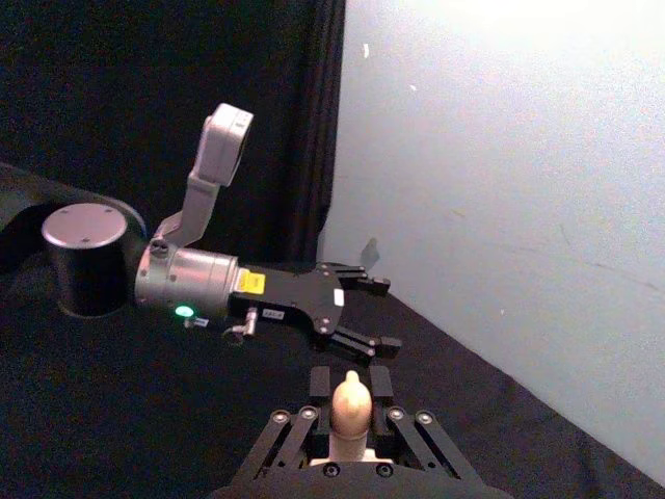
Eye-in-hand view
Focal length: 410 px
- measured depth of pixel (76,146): 800 mm
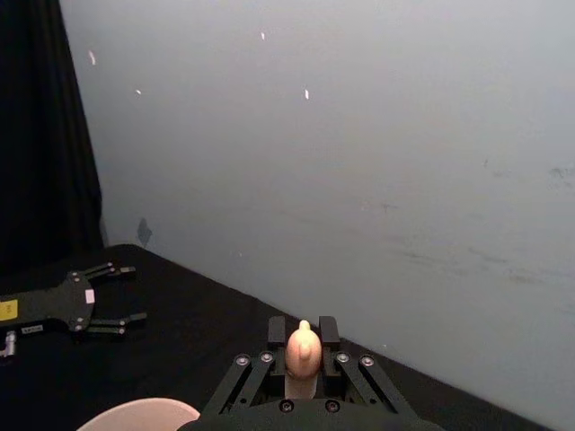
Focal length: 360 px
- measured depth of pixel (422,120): 406 mm
